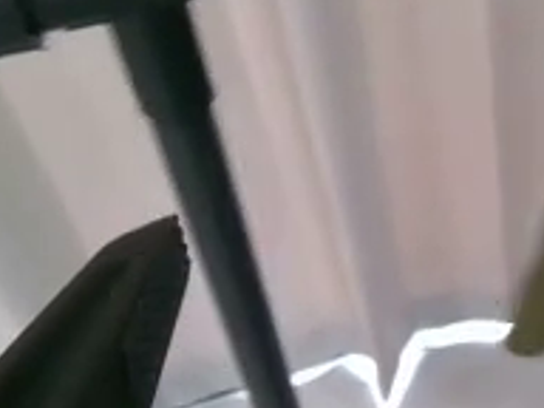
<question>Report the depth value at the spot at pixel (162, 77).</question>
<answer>29.7 cm</answer>
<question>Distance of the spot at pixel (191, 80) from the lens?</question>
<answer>30.2 cm</answer>
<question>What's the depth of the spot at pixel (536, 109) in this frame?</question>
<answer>119.5 cm</answer>
